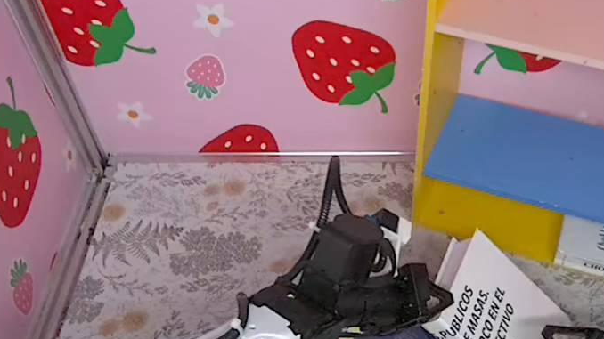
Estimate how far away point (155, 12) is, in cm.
105.0
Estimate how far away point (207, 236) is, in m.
1.13
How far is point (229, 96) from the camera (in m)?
1.18
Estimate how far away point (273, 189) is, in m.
1.20
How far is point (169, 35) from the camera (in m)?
1.08
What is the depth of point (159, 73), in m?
1.13
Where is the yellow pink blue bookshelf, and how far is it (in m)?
(501, 171), 1.038 m
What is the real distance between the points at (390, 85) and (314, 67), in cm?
13.7
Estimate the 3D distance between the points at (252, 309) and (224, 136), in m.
0.71
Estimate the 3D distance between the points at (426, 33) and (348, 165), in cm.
43.9
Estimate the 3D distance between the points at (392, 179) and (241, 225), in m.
0.29
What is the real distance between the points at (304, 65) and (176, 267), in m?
0.41
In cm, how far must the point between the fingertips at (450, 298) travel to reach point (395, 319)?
10.9
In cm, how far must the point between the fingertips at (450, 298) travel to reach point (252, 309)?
30.4
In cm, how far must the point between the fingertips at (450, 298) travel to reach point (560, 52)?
33.6
